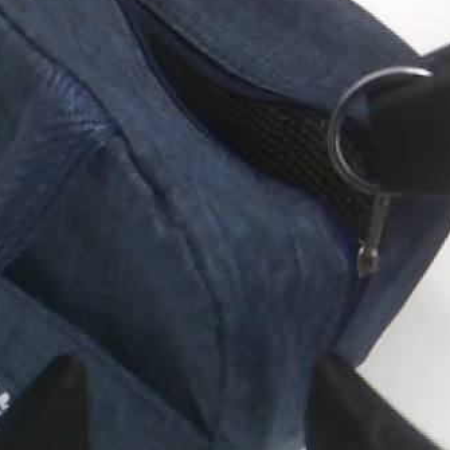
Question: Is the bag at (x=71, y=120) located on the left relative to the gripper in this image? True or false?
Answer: True.

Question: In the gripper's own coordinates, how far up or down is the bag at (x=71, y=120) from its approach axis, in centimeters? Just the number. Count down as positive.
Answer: -4.8

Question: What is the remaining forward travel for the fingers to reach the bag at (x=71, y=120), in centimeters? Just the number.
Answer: 3.3

